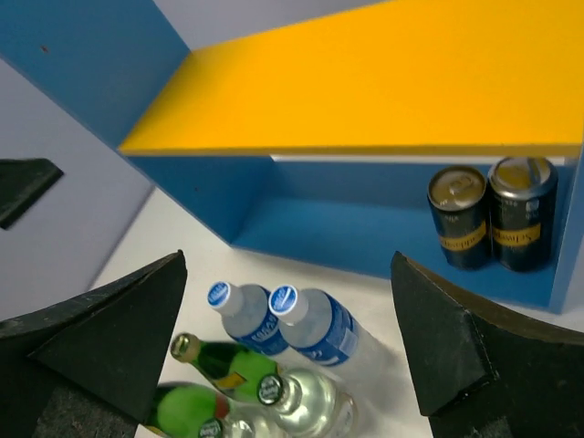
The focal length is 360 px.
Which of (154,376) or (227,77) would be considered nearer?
(154,376)

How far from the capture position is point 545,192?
0.307m

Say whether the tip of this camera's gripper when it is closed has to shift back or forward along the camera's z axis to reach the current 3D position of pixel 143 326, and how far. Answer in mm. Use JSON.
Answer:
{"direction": "back", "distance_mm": 38}

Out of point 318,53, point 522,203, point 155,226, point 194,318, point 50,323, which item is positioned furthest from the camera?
point 155,226

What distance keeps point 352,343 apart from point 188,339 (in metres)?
0.166

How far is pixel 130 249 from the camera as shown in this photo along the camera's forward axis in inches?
32.23

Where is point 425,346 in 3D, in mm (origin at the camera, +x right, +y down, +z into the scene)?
(37, 38, 106)

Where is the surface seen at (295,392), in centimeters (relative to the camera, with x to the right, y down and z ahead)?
(-0.4, 16.2, 33.0)

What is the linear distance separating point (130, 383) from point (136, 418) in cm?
1.2

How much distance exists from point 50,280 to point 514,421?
0.887m

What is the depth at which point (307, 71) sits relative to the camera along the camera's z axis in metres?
0.360

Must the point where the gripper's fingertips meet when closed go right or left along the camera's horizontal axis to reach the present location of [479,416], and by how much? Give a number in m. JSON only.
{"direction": "right", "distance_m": 0.044}

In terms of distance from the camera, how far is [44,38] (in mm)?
390

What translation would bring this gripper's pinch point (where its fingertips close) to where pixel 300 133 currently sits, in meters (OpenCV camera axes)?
(0.006, -0.091, 0.164)

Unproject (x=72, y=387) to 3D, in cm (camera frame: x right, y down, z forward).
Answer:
(-4.9, 3.7, 7.7)

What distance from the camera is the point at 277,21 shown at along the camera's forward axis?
62.7 cm

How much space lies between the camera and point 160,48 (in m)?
0.503

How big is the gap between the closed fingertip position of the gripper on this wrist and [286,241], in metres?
0.457

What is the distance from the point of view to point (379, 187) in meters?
0.578

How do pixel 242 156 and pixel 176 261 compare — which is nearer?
pixel 176 261

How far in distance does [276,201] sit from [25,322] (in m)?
0.595

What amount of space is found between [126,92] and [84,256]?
0.484 meters

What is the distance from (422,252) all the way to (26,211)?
43.8 centimetres

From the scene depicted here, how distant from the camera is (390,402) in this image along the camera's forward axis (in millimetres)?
415

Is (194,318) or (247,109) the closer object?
(247,109)

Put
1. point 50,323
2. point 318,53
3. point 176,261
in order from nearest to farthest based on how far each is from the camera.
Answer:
point 50,323 → point 176,261 → point 318,53

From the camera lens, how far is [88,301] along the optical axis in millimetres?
92
